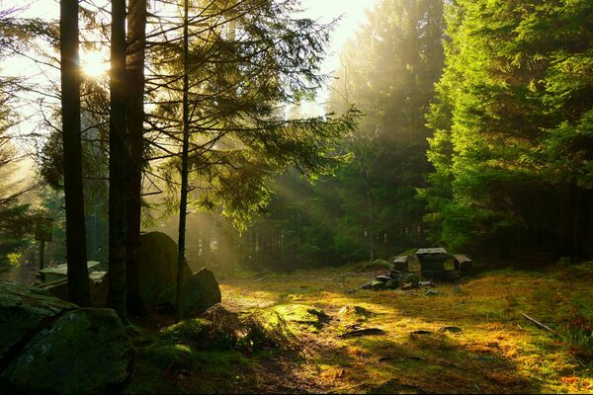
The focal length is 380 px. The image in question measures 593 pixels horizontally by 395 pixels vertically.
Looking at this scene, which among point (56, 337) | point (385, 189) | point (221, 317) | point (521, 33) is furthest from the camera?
point (385, 189)

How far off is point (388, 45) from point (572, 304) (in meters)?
24.5

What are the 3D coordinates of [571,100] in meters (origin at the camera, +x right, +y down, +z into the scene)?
(8.75, -3.09, 11.95)

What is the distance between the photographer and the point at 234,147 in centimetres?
1052

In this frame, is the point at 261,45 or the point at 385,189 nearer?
the point at 261,45

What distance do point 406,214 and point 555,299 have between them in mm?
18345

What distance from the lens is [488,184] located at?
12.9 meters

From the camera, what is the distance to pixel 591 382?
15.5ft

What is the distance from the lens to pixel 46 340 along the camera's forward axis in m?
3.66

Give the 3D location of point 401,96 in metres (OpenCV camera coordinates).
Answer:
(7.53, -7.25, 26.88)

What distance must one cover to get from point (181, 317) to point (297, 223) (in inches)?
1004

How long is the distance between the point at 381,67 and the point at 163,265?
2379cm

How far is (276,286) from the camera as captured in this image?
60.0ft

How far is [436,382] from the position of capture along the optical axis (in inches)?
181

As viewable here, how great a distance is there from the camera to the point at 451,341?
6.50 meters

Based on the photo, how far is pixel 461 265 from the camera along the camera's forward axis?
1420 centimetres

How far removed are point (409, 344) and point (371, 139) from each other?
20.0m

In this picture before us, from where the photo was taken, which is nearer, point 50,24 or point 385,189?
point 50,24

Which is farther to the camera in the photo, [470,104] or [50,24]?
[470,104]

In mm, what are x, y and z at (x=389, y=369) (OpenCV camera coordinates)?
(1267, 2340, 5098)

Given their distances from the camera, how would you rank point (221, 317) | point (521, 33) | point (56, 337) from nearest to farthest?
point (56, 337) < point (221, 317) < point (521, 33)

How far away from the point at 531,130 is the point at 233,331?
12.5m

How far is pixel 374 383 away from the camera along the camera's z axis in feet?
14.9
